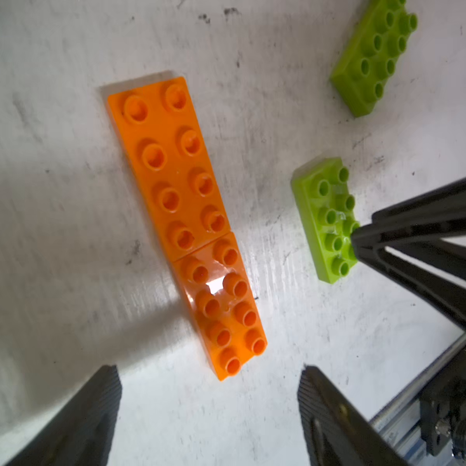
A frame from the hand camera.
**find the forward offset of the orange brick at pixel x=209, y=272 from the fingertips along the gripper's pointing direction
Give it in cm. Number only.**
3.5

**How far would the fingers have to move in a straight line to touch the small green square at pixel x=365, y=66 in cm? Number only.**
16.7

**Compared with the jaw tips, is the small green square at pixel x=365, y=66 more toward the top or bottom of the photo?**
top

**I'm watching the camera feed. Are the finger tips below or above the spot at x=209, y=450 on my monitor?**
above

